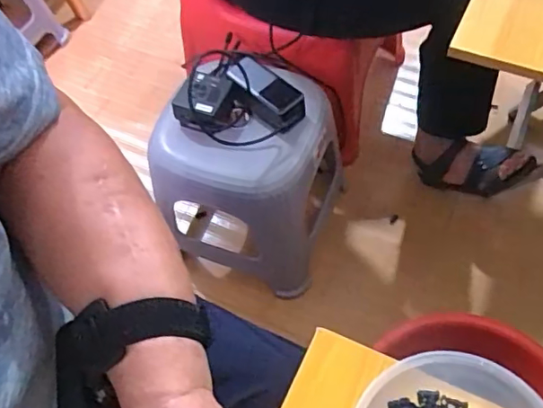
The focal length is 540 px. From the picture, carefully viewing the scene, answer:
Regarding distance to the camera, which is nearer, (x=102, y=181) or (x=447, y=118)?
(x=102, y=181)

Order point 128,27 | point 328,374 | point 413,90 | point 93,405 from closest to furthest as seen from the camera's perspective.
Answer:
point 93,405 → point 328,374 → point 413,90 → point 128,27

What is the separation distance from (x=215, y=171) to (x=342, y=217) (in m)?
0.369

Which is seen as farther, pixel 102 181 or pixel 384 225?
pixel 384 225

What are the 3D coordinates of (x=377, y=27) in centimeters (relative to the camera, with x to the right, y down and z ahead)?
(18.6, -30.9, 94.8)

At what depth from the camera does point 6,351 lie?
1.015 feet

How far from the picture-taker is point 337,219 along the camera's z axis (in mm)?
1126

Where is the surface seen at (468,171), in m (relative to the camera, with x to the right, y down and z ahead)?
(0.383, -0.064, 1.050)

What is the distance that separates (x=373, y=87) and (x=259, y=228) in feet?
1.969

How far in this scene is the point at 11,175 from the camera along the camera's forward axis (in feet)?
1.066

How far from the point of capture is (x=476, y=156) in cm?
103.8

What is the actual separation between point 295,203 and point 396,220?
0.352 m

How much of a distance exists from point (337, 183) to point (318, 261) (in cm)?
19.2

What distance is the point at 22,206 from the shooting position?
323 mm

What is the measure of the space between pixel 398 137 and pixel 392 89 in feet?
0.470

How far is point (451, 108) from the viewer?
998mm

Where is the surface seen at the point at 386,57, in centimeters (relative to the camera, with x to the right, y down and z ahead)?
(29.3, -37.2, 138.1)

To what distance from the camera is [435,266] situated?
3.449 feet

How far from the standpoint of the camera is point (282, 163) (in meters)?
0.832

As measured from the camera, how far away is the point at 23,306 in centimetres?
32.4

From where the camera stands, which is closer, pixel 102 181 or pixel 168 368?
pixel 168 368

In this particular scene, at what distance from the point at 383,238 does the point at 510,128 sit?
1.464ft

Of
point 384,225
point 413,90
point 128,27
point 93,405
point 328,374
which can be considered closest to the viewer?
point 93,405
